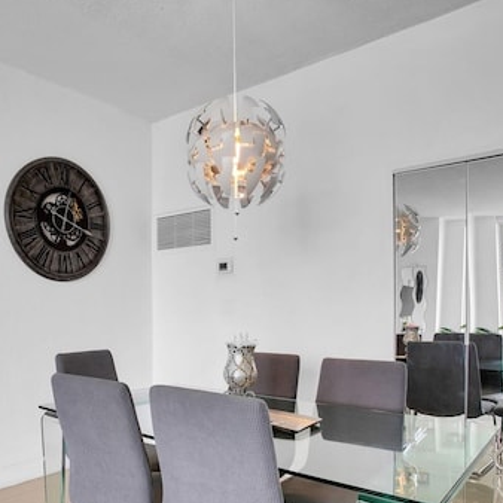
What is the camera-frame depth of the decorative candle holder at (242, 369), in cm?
214.3
